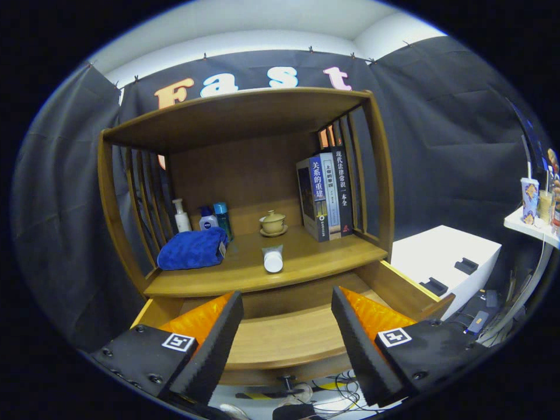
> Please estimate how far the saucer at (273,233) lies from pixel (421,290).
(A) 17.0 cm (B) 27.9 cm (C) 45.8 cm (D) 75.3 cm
C
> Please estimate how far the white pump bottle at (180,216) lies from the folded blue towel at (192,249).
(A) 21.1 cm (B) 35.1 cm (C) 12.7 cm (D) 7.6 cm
A
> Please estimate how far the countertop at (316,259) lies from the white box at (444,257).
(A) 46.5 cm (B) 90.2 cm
A
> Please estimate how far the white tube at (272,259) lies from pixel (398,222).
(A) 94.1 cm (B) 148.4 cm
A
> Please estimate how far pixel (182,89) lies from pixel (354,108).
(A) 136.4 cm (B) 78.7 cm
B
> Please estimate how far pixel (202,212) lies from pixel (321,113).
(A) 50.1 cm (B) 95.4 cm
A
